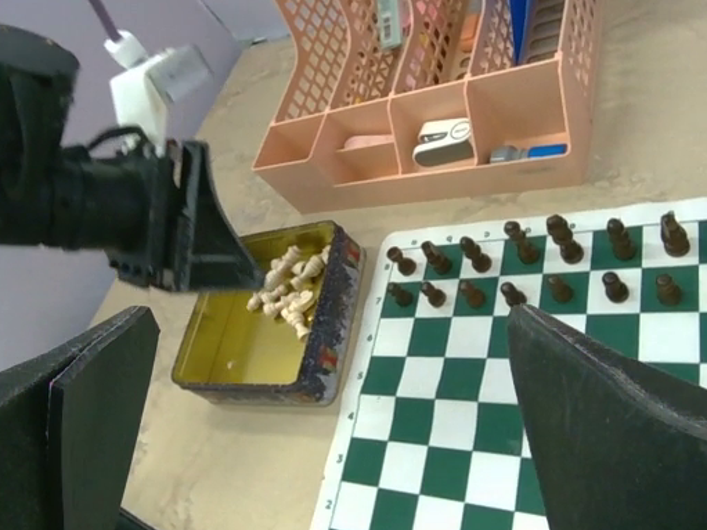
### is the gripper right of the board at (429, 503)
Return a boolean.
false

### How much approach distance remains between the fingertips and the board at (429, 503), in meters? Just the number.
0.052

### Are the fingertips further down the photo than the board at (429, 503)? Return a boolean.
false

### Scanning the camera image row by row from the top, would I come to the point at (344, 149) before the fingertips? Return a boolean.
true

